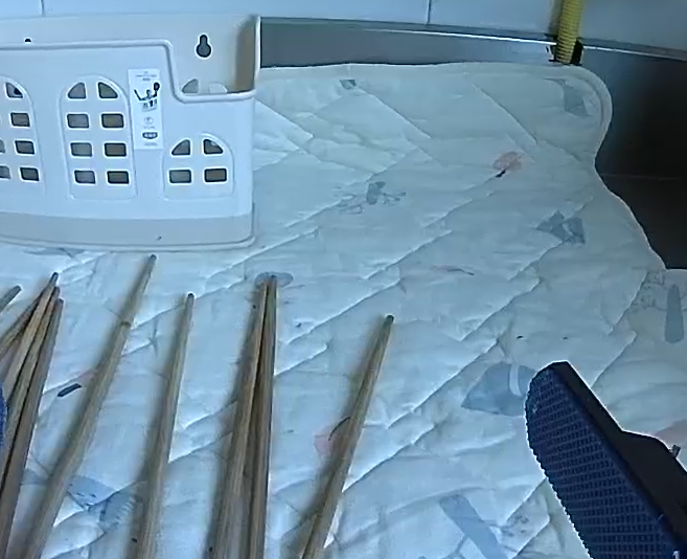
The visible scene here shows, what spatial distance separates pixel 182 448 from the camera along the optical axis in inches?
11.30

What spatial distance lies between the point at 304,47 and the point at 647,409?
0.368 metres

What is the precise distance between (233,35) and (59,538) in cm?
31.6

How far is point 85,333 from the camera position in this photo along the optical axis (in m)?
0.342

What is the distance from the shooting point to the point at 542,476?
0.286 metres

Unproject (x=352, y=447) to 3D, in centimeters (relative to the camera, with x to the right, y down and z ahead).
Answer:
(0.6, 7.8, 29.3)

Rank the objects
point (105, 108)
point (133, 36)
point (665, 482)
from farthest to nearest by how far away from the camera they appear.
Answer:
point (133, 36), point (105, 108), point (665, 482)

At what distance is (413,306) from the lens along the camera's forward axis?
0.385 metres

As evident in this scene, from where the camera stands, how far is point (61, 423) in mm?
288

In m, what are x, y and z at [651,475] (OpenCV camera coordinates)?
(0.043, 0.028, 0.079)

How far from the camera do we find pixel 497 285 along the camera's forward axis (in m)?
0.406

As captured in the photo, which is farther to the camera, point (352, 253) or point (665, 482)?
point (352, 253)

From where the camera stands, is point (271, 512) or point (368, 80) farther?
point (368, 80)

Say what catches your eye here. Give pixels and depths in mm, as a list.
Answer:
- single chopstick (320, 514): 263 mm
- quilted mat (472, 210): 481 mm
- white holder (111, 148): 368 mm
- chopsticks (158, 483): 266 mm

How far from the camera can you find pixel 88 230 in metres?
0.400

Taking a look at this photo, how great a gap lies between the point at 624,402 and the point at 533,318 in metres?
0.081

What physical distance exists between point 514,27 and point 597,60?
0.258 feet

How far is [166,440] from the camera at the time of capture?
0.286m
